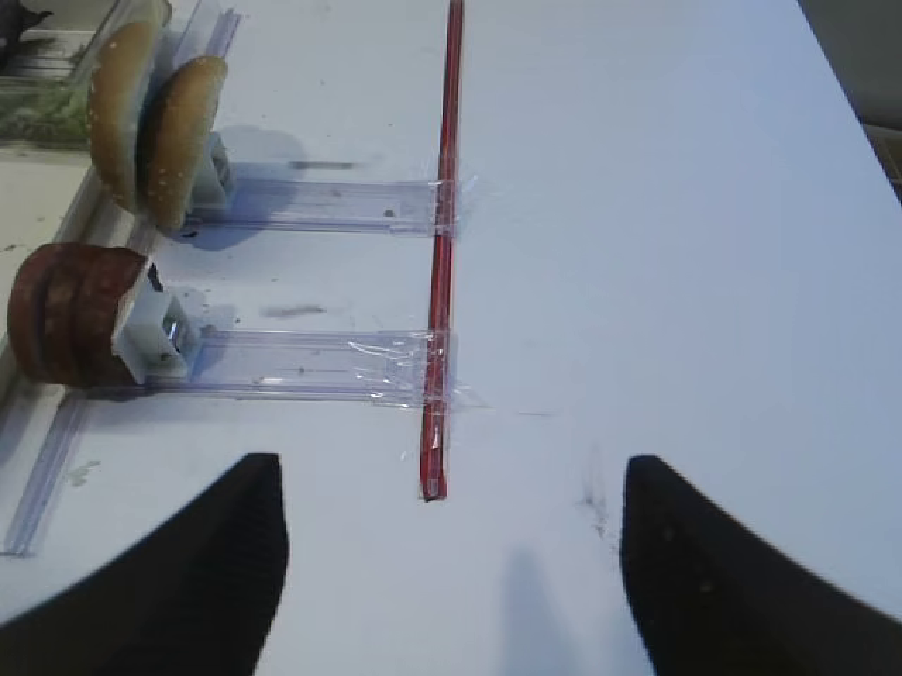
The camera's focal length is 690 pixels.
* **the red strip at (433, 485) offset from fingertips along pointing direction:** 15 centimeters.
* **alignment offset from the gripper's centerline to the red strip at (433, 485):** Left by 1 centimeter; down by 11 centimeters.
